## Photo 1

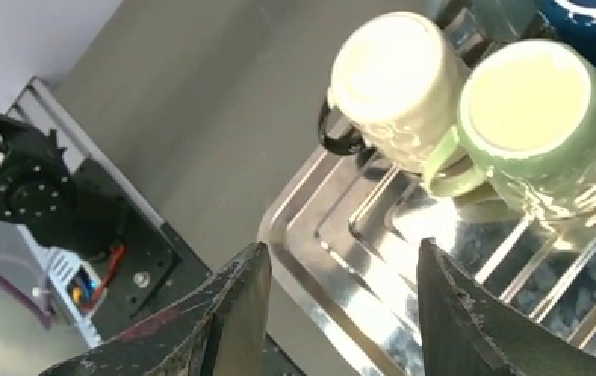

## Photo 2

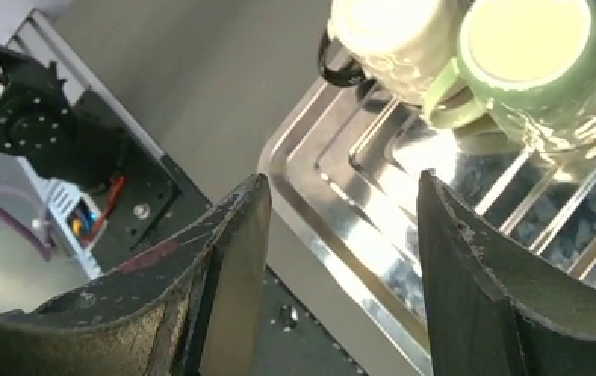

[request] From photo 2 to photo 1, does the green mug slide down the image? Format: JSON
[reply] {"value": "yes"}
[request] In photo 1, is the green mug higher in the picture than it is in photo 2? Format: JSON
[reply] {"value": "no"}
